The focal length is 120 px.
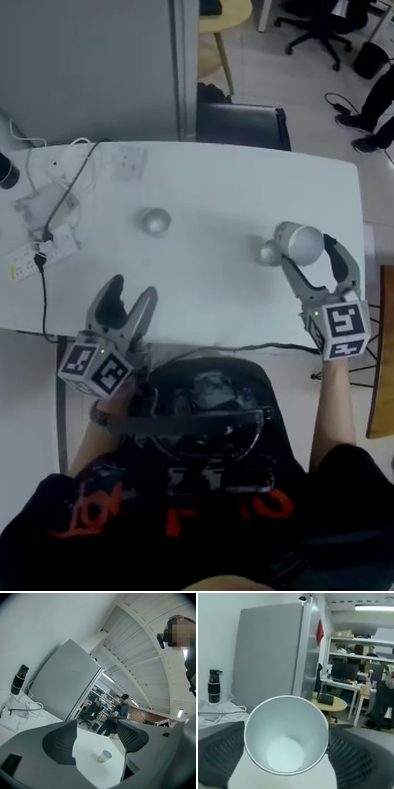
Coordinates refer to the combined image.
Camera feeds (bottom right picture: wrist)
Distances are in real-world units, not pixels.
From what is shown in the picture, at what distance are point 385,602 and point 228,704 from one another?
3.881 meters

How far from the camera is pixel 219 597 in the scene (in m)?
0.578

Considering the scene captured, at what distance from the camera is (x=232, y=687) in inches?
33.81

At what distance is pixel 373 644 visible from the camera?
8.804 ft

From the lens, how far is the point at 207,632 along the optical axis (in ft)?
2.026

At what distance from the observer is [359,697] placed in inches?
106.68

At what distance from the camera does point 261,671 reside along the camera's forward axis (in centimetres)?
72.3

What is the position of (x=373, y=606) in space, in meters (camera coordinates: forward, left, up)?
(1.814, -1.703, 1.680)

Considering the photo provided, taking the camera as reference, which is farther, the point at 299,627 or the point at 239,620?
the point at 239,620

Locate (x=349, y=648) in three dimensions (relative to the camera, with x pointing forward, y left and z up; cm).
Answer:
(311.4, -160.5, 120.6)

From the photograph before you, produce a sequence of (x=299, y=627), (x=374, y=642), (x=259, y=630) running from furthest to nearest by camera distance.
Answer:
1. (x=374, y=642)
2. (x=259, y=630)
3. (x=299, y=627)

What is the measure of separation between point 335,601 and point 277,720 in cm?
379.7

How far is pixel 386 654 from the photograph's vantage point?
103.40 inches

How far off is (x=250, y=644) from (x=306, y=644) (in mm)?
403

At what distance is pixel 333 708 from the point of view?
126.3cm

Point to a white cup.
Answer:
(285, 738)

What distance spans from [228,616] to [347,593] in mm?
2939
